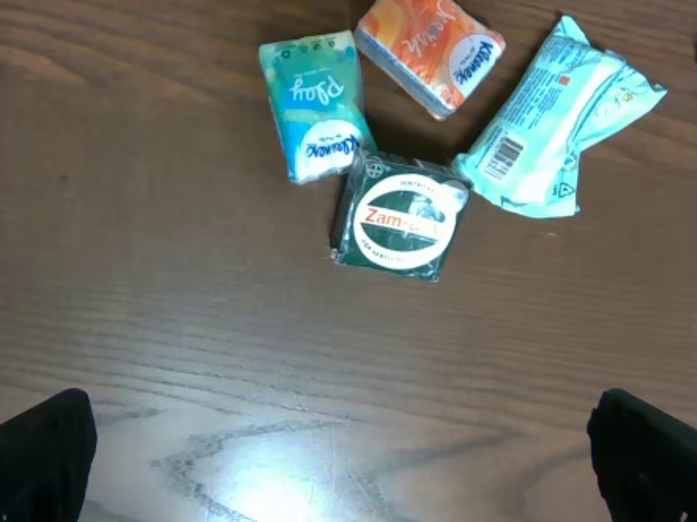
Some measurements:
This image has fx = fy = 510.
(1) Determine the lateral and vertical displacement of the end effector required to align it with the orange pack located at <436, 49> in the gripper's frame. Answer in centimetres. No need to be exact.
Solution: 5 to the right and 4 up
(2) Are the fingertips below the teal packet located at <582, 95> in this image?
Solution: yes
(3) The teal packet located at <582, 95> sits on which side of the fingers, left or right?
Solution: right
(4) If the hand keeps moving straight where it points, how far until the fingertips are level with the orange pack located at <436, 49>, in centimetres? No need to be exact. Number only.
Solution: 23
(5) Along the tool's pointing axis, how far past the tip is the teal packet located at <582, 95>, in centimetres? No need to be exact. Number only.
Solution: 23
